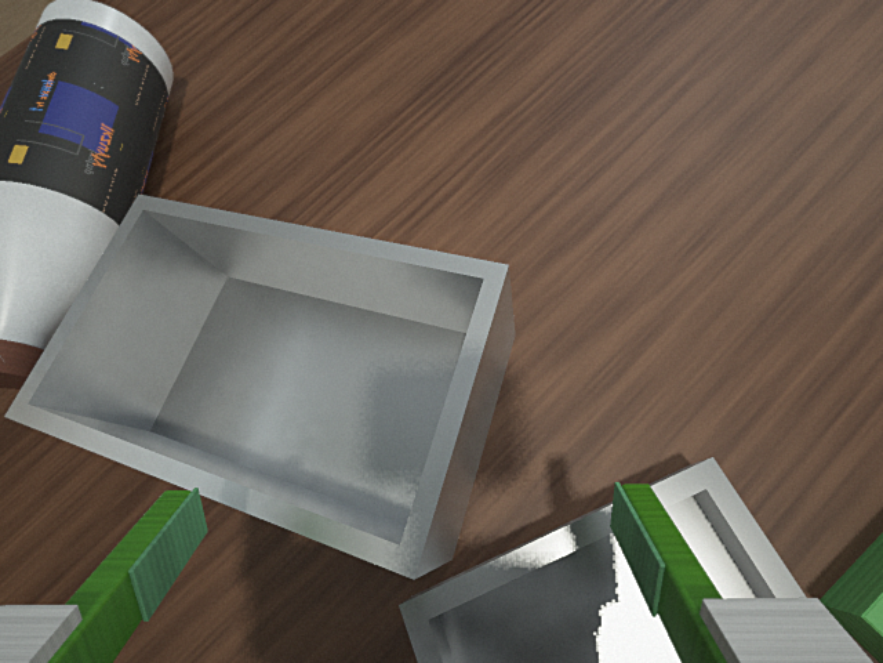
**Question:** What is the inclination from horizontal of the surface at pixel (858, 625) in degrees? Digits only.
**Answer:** 89

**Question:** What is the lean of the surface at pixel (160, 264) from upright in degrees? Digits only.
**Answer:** 0

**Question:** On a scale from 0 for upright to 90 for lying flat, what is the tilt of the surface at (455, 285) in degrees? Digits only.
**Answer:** 0

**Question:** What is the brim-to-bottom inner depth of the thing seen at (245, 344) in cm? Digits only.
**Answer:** 5.2

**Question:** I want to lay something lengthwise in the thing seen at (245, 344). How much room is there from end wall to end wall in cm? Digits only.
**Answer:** 13.0

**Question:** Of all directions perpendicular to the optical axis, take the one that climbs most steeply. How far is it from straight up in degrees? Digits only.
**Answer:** 66

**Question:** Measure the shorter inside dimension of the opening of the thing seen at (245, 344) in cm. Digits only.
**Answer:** 7.5

